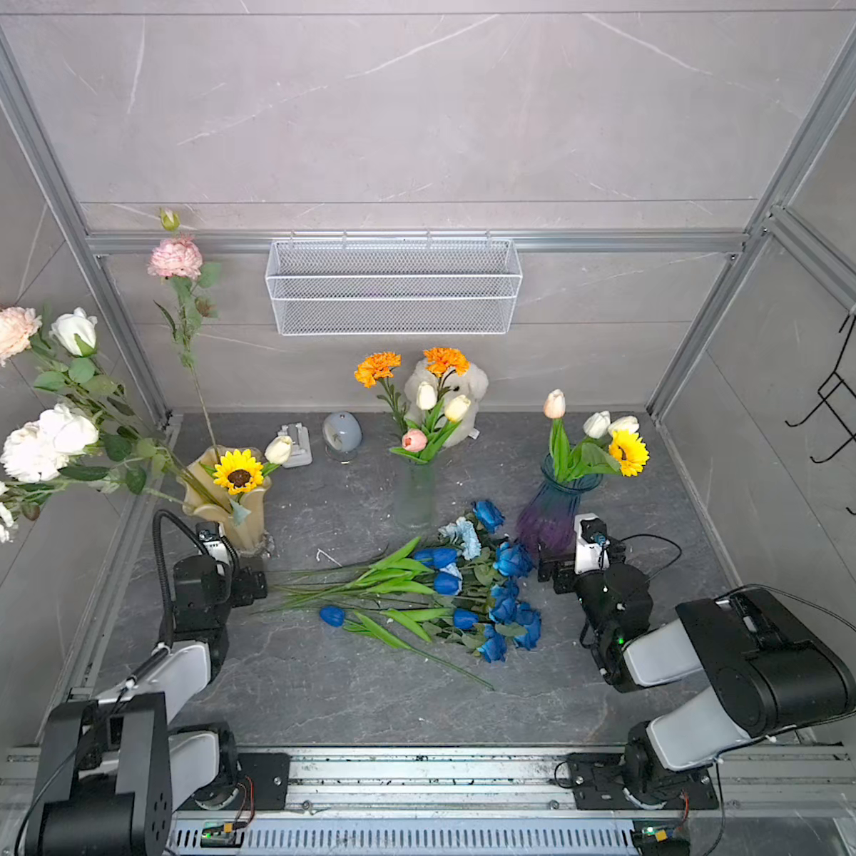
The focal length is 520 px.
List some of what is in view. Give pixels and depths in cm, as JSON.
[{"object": "blue rose", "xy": [388, 625], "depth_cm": 90.2}, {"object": "blue tulip from purple vase", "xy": [401, 576], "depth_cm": 87.8}, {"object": "blue tulip middle pile", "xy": [463, 618], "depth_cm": 86.5}, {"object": "cream tulip middle vase", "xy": [426, 397], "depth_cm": 83.0}, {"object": "orange carnation small", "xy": [379, 366], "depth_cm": 80.9}, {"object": "orange carnation large", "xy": [440, 360], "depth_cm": 82.9}]
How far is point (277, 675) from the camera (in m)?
0.85
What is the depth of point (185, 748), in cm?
58.6
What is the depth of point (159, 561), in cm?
66.4
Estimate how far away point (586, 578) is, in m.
0.81
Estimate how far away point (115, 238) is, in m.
0.93
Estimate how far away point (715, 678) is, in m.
0.50
